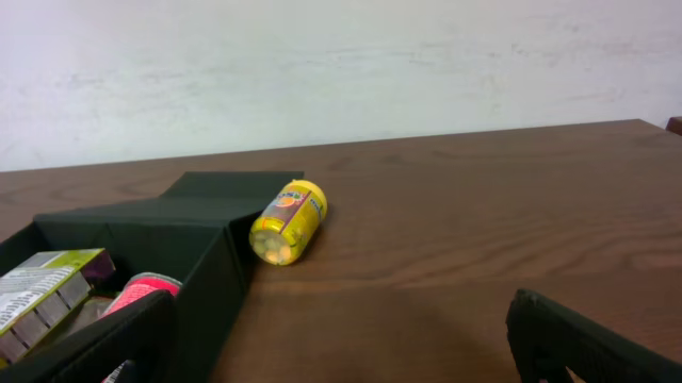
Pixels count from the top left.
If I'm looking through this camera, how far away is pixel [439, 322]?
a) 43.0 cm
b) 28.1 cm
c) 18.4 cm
b
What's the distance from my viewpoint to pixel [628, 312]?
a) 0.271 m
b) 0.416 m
a
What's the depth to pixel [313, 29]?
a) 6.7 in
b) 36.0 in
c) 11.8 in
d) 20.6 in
d
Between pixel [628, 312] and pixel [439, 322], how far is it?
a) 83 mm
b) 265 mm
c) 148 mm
c
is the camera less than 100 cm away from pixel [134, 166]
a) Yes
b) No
a
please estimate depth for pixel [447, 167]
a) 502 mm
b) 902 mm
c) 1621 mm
a
